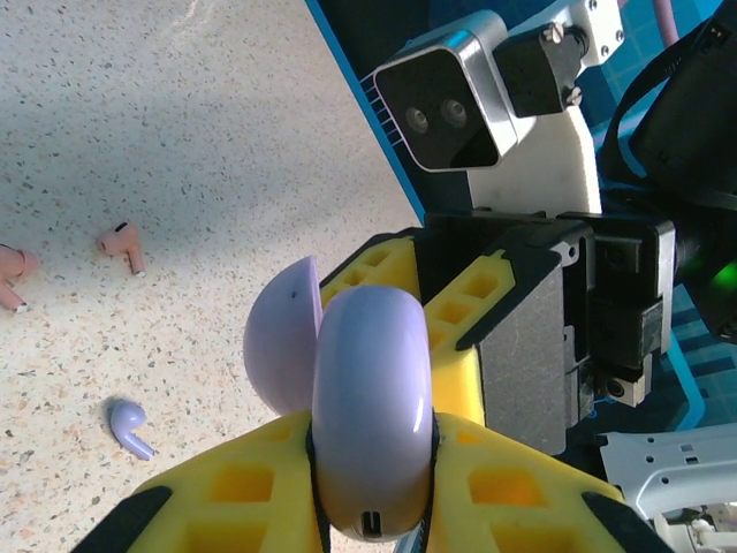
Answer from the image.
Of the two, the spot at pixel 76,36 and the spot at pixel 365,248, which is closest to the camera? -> The spot at pixel 365,248
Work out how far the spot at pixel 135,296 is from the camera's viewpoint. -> 25.8cm
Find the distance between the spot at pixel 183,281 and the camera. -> 28.9cm
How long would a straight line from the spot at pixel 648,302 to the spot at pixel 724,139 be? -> 7.4cm
